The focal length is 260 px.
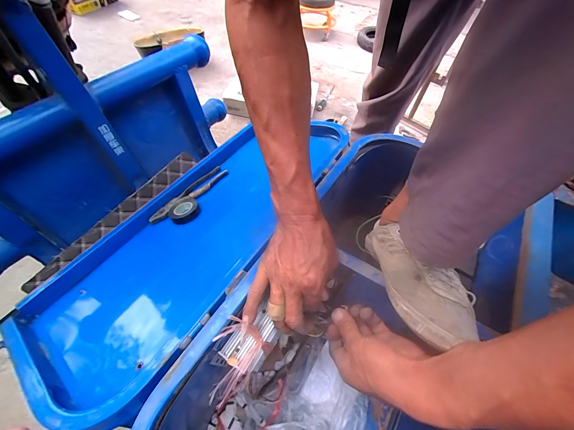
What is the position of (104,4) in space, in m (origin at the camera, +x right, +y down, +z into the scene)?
(-1.315, -1.517, 1.885)

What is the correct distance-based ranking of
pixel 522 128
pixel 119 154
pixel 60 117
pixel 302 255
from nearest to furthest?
pixel 522 128
pixel 302 255
pixel 60 117
pixel 119 154

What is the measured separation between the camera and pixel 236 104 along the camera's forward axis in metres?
1.253

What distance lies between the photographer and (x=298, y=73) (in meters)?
0.302

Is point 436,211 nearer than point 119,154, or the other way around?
point 436,211

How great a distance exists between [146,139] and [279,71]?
449 mm

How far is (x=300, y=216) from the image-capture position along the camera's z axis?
322 millimetres

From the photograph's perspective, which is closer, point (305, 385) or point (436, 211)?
point (436, 211)

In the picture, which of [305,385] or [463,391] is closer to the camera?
[463,391]

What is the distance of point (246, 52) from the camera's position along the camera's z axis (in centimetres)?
27.8

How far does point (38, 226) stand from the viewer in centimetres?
50.9

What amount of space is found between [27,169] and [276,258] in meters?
0.488

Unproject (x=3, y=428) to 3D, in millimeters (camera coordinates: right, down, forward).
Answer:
(-641, 483, 591)

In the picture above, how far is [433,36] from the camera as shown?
48.0 centimetres

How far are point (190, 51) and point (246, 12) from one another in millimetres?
452

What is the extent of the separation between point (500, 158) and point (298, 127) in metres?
0.196

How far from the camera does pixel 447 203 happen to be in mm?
230

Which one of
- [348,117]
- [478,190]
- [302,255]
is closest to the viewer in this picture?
[478,190]

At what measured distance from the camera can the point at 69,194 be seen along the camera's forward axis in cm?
53.3

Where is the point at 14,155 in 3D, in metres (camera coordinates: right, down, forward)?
(-0.466, -0.102, 0.447)

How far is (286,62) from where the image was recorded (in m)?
0.287

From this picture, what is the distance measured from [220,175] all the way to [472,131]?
1.625ft

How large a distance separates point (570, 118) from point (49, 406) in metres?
0.514
